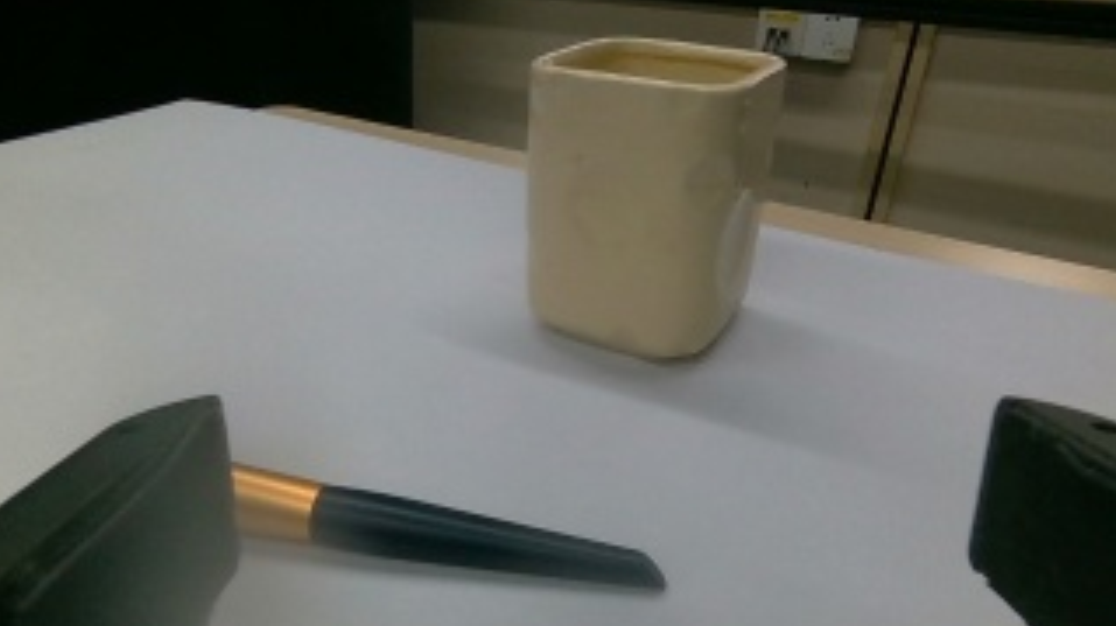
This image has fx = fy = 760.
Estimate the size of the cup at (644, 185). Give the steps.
True size ≈ 13.3 cm
Opposite edges: (626, 352), (661, 40)
Apparent size = √((661 − 626)² + (352 − 40)²) = 314 px
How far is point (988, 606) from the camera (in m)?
0.202
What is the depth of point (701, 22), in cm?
141.6
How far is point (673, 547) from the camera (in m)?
0.220
